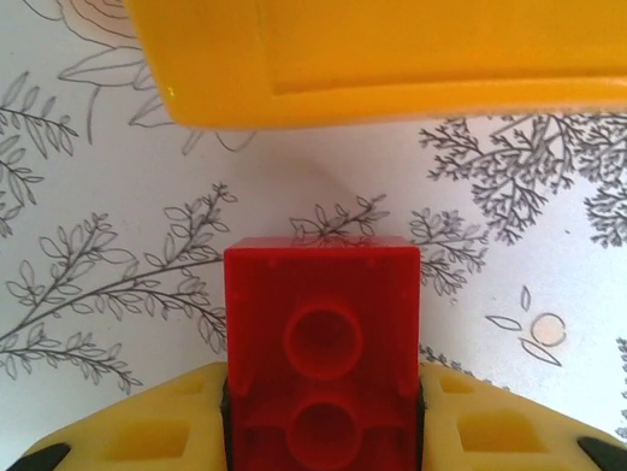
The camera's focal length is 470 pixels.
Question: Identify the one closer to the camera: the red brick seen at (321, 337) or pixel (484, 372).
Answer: The closer one is the red brick seen at (321, 337).

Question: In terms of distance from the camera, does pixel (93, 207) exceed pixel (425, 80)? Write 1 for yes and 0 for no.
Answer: 1

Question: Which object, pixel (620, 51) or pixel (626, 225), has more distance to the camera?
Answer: My answer is pixel (626, 225).

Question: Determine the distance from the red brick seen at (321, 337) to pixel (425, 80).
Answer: I'd say 4.3cm.

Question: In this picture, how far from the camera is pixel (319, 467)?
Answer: Depth: 7.7cm.

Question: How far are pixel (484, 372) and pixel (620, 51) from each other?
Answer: Around 6.7cm.

